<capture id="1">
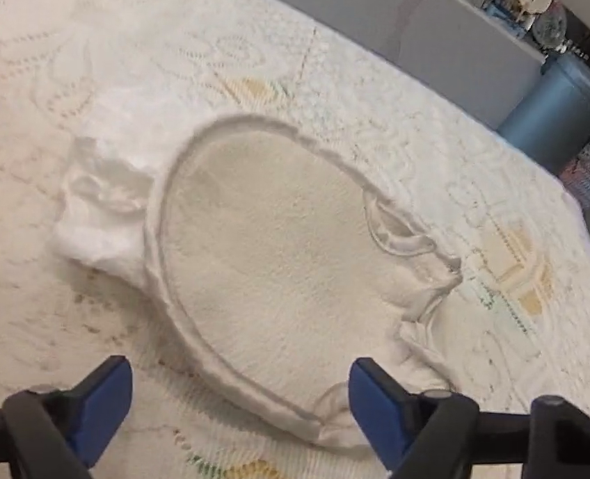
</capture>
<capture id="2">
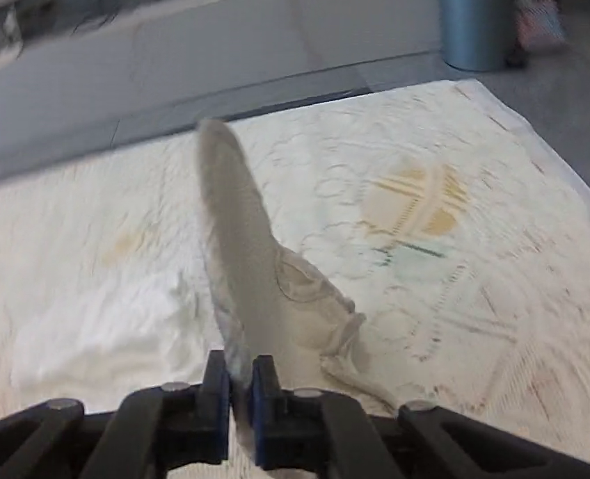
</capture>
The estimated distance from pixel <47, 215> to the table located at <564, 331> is 16 inches.
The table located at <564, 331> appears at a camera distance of 10 inches.
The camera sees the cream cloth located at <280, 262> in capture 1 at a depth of 8 inches.
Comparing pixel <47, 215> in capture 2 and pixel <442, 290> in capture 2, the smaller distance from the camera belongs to pixel <442, 290> in capture 2.
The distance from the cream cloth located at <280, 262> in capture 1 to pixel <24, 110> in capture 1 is 5 inches.
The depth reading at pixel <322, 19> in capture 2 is 62 inches.
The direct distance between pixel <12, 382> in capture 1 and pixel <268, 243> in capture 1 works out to 4 inches.
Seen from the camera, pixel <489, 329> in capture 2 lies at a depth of 10 inches.
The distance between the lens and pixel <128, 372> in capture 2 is 10 inches.
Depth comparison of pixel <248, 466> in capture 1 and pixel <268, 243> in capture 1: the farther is pixel <268, 243> in capture 1.
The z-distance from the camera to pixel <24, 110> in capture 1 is 8 inches.
